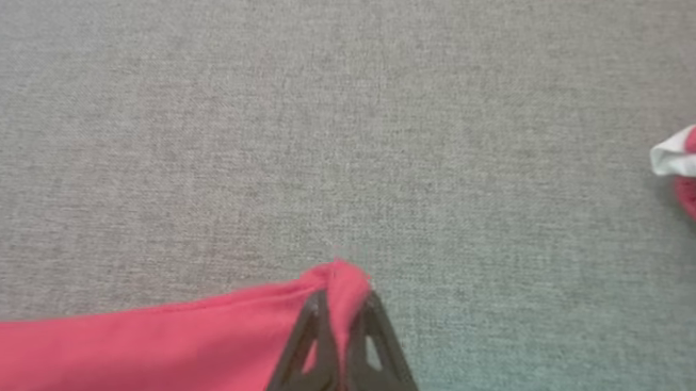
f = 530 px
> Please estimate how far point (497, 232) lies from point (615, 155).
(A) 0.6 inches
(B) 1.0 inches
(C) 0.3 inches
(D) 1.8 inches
(D) 1.8 inches
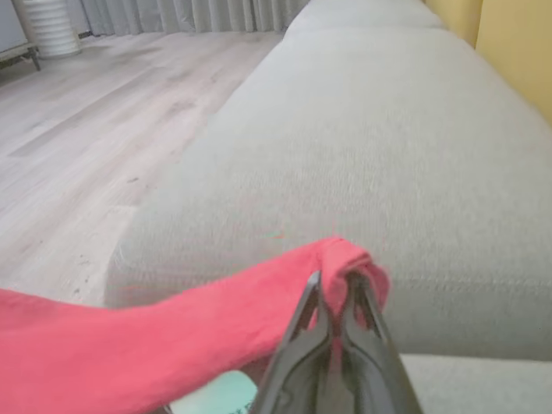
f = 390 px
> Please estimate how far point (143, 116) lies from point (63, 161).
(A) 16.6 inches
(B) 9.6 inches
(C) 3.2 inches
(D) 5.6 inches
(A) 16.6 inches
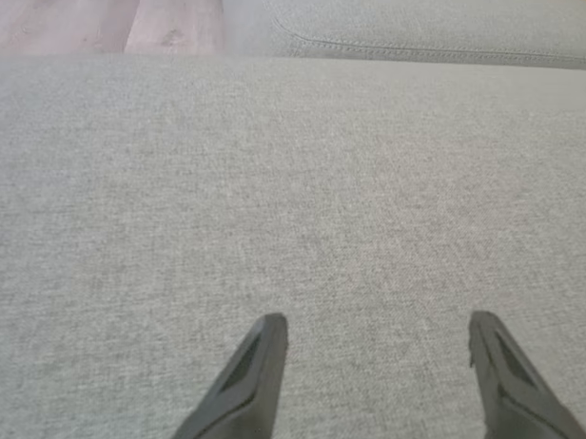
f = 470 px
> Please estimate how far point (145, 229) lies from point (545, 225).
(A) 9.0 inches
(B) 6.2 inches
(B) 6.2 inches
